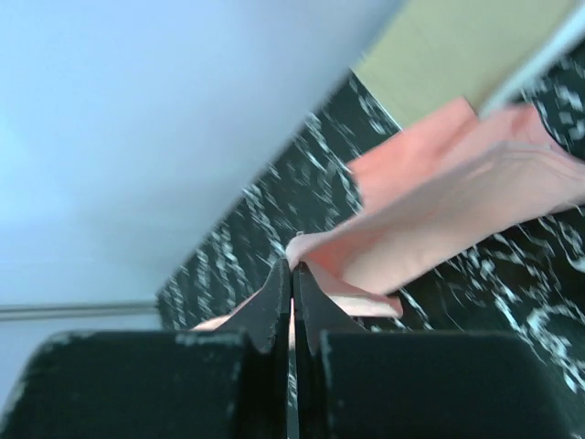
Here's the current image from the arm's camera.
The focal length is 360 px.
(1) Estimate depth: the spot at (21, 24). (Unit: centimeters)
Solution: ~41.0 centimeters.
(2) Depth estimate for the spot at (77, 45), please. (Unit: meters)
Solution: ~0.449 meters.
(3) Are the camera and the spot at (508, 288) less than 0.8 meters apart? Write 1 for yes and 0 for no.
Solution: 1
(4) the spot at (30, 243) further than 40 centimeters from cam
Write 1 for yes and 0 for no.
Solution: 1
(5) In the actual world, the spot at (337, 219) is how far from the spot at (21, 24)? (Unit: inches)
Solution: ~19.7 inches.
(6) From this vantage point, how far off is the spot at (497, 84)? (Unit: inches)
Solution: ~17.2 inches.
